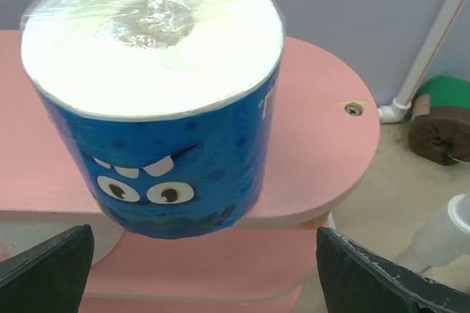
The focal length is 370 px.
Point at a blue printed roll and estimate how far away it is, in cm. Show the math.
Pixel: (151, 59)
Endpoints: (31, 79), (271, 114)
Size in pixels = √((271 − 31)² + (114 − 79)²) = 243 px
Physical size ≈ 9.7 cm
Depth = focal length × physical size / size in pixels = 370 × 9.7 / 243 = 14.8 cm
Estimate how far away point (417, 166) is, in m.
0.681
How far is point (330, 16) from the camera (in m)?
0.556
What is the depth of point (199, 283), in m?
0.366
